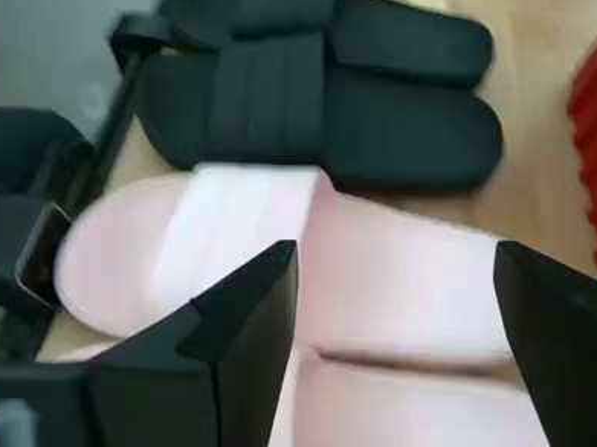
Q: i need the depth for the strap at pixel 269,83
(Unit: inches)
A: approx. 11.5 inches
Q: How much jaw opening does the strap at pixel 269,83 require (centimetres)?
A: approx. 6.6 centimetres
